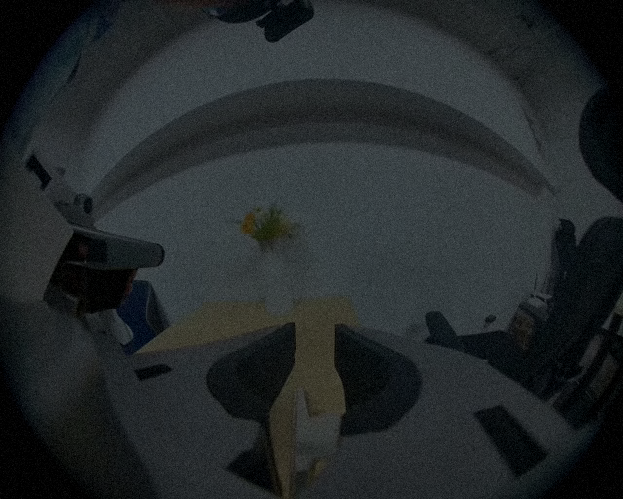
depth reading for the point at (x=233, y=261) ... 0.574 m.
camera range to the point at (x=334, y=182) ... 0.530 m.
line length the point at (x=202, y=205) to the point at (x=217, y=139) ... 0.326 m.
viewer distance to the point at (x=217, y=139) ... 0.531 m.
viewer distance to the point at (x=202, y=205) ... 0.563 m.
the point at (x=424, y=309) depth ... 0.547 m.
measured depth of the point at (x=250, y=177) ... 0.543 m.
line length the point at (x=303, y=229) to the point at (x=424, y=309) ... 0.648 m.
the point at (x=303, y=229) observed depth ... 0.548 m.
